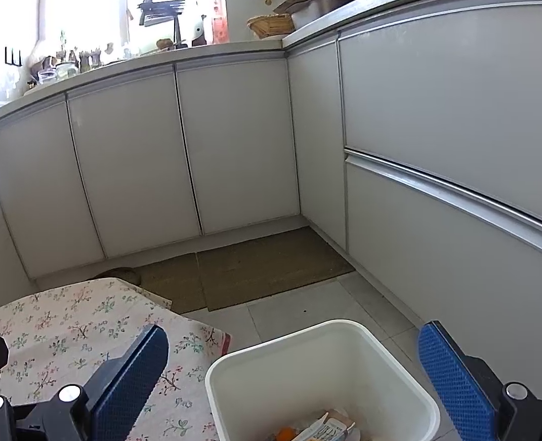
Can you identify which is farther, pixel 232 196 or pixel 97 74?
pixel 232 196

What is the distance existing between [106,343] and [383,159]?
64.7cm

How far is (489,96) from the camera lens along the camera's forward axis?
1.116 feet

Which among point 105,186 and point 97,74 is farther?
point 105,186

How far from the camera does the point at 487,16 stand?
28.9cm

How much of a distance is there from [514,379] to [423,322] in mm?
272

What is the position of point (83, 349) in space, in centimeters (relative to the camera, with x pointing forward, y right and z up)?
(40.5, -30.7, -19.9)

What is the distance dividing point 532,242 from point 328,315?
584 mm

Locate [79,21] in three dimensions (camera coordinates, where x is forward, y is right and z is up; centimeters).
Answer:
(123.1, -108.9, 112.4)

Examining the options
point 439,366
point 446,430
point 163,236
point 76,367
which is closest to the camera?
point 439,366

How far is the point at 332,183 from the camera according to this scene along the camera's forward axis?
91.8 centimetres

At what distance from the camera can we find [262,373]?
1.284 ft

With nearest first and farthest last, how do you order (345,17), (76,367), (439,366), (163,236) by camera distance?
(439,366) → (76,367) → (345,17) → (163,236)

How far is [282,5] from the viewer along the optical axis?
81.5cm

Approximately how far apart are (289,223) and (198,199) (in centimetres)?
39.0

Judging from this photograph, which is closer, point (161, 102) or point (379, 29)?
point (379, 29)

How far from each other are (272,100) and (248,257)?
58.4cm

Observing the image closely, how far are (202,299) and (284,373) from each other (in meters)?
0.59

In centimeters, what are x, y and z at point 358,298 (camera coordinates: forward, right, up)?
(85.8, 25.0, -22.6)

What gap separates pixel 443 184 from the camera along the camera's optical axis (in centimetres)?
47.8

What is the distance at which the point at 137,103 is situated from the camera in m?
0.95

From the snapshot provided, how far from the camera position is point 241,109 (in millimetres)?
1062

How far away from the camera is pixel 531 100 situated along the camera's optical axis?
273 mm
